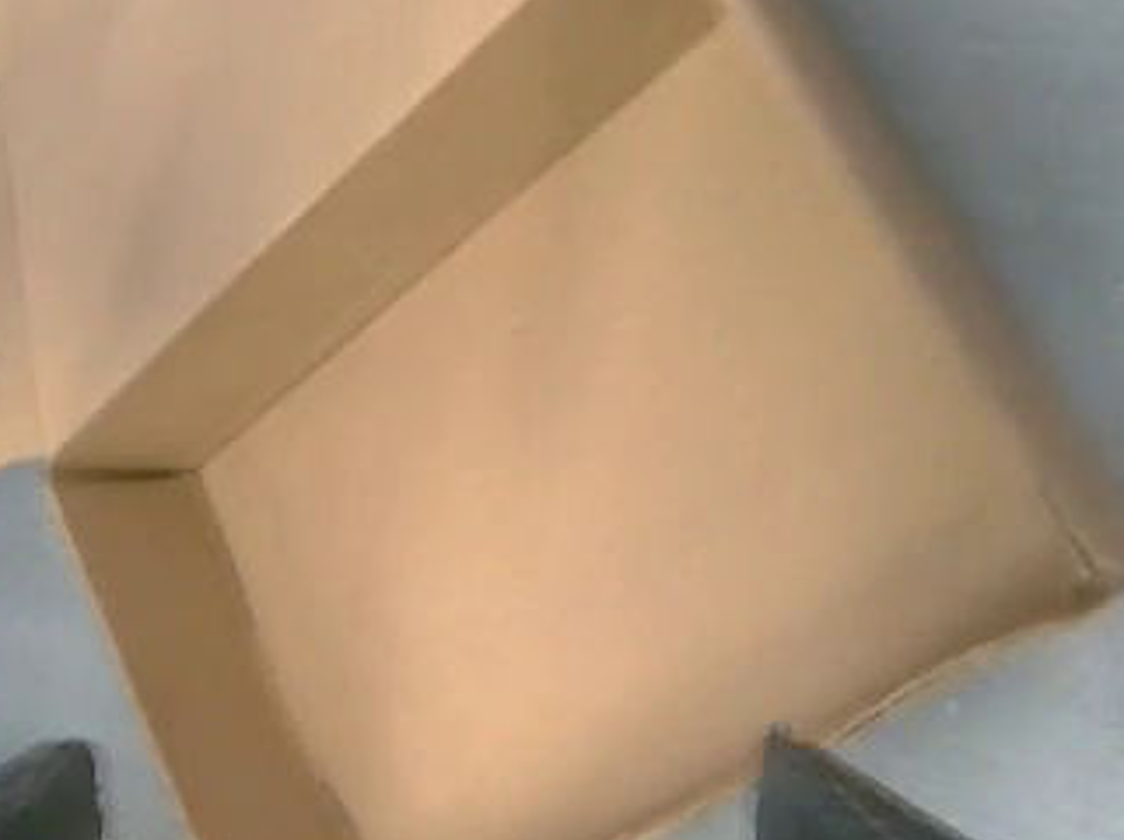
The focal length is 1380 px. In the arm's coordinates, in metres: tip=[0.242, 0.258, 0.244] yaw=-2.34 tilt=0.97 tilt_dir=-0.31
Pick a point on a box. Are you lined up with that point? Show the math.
Box: at (519, 390)
Spot straight below the gripper: (935, 634)
Gap right in the picture: about -0.118 m
Gap up in the picture: about 0.068 m
Picture right, in the arm's axes = (cos(yaw), sin(yaw)) = (cos(-2.34), sin(-2.34)) = (-0.696, -0.718)
Picture up, in the arm's axes = (-sin(yaw), cos(yaw)) = (0.718, -0.696)
Move = gap right * picture right + gap up * picture up = -0.118 * (-0.696, -0.718) + 0.068 * (0.718, -0.696) = (0.131, 0.037) m
Goal = tip + move = (0.242, 0.258) + (0.131, 0.037) = (0.373, 0.295) m
Distance to move = sqrt(0.131^2 + 0.037^2) = 0.136 m
Lined up (within 0.02 m)? 0.136 >= 0.02, so no
